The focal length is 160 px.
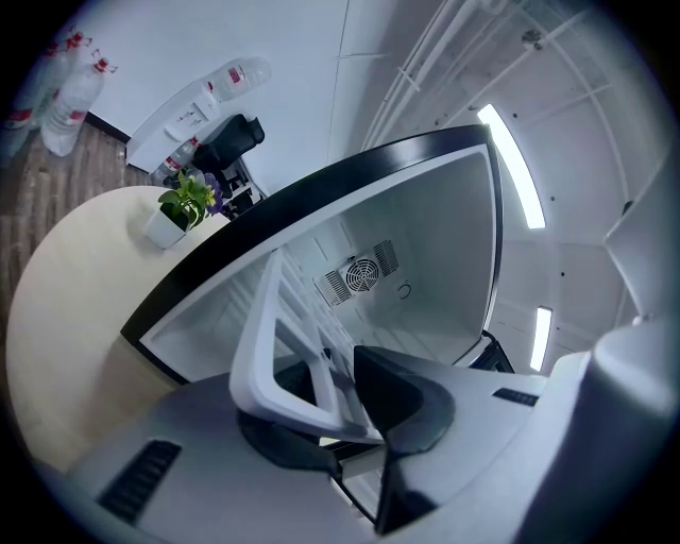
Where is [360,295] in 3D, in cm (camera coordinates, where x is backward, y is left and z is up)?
(-39.5, -5.1, -6.3)

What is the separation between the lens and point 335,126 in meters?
2.141

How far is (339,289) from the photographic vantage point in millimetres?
372

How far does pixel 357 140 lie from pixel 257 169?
2.068m

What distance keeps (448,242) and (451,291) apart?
0.399 feet

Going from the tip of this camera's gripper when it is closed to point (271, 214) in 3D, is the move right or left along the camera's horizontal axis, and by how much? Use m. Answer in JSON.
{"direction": "left", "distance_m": 0.050}

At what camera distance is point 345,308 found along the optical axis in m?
0.400

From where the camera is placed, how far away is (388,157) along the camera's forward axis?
0.095 metres

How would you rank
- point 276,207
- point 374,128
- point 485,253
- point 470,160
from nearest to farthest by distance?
1. point 276,207
2. point 470,160
3. point 485,253
4. point 374,128

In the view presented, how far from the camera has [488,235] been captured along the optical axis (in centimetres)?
16.7

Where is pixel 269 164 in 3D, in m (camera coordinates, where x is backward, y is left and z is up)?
(-2.325, 1.225, 1.848)

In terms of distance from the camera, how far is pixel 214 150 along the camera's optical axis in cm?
103.5

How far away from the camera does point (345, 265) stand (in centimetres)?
34.8

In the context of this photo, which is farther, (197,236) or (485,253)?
(197,236)

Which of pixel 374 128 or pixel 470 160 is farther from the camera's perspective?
pixel 374 128

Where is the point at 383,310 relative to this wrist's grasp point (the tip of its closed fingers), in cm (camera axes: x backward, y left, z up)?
(-32.4, -11.2, -5.9)

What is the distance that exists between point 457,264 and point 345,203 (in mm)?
262

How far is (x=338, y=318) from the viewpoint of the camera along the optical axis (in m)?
0.406

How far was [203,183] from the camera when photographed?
20.4 cm

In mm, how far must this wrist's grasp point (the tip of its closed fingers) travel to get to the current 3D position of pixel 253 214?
109

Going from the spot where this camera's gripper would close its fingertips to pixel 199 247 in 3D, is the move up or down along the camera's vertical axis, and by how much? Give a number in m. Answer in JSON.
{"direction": "up", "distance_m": 0.069}

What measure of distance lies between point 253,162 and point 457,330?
3055mm

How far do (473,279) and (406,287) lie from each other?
0.665 feet

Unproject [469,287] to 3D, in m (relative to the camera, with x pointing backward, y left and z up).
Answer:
(-0.249, -0.238, -0.030)

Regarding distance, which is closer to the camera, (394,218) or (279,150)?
(394,218)

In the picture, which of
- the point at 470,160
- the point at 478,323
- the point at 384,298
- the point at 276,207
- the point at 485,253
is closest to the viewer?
the point at 276,207

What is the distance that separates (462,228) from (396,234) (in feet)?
0.531
